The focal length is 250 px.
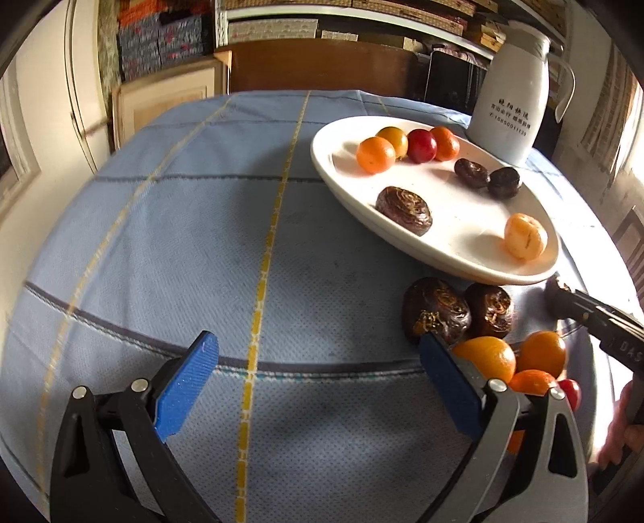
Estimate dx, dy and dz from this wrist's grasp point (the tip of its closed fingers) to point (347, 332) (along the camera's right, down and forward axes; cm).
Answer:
(1.6, 0.2, 0.1)

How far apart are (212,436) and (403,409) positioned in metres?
0.096

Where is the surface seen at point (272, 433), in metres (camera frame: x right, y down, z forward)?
(-0.022, 0.079, 0.095)

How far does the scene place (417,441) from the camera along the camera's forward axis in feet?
0.303

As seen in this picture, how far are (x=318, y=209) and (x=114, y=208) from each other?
21.0 cm

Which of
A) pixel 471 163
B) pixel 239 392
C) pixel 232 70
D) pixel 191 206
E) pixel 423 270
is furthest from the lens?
pixel 232 70

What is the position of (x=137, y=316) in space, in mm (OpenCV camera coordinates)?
(-115, 32, 124)

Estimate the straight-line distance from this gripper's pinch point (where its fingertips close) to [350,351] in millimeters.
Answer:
21

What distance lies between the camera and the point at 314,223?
18.2cm

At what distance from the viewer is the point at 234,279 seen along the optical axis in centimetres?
14.8

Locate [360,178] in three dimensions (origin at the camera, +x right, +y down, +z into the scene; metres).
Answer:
(0.037, -0.077, 0.207)

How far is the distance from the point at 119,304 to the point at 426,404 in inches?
7.79

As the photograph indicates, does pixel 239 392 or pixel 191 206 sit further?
pixel 191 206

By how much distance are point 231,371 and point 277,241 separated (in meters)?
0.091

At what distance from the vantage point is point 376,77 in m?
0.845

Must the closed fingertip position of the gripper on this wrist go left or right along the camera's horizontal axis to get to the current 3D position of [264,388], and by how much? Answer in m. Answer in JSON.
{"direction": "left", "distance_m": 0.026}

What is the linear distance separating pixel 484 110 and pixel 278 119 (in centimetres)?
36.9

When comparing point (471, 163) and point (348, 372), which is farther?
point (471, 163)

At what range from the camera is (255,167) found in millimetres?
230

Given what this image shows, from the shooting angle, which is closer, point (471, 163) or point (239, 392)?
point (239, 392)

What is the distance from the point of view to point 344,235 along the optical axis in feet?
0.579

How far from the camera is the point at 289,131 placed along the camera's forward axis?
29.3 centimetres

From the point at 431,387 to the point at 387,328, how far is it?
0.143ft

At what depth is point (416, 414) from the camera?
0.102 metres

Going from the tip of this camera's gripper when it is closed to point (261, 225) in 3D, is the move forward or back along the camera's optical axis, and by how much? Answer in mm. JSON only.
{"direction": "forward", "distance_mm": 48}

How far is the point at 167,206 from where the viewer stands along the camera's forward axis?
0.188 meters

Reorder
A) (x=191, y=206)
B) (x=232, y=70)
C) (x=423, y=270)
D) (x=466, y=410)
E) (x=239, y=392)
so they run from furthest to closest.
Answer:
(x=232, y=70) > (x=191, y=206) > (x=423, y=270) > (x=239, y=392) > (x=466, y=410)
